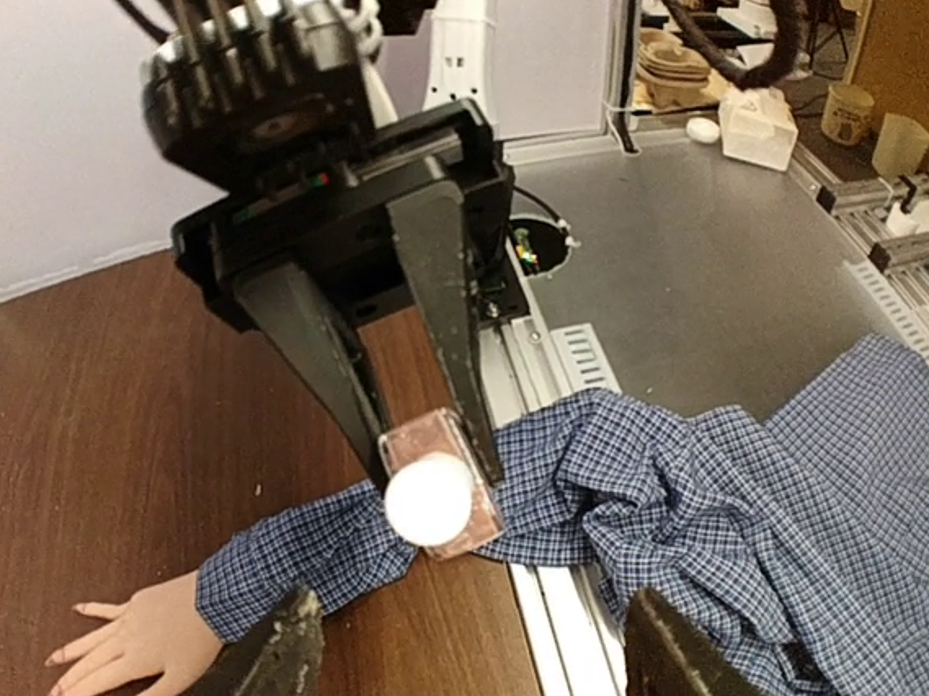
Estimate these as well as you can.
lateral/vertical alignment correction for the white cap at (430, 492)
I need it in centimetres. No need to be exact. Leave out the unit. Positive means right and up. (-1, 2)
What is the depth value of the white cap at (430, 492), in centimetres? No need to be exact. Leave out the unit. 10
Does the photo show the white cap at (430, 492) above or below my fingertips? above
